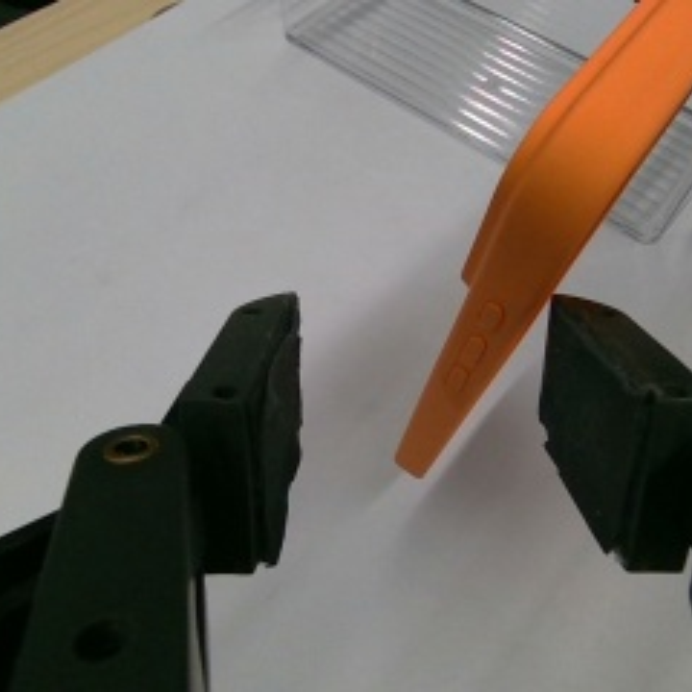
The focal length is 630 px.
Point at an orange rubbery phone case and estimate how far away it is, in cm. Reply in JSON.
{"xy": [601, 122], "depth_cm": 8.5}
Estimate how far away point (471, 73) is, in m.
0.368
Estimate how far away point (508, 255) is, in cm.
9.7
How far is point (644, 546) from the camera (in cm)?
7.7
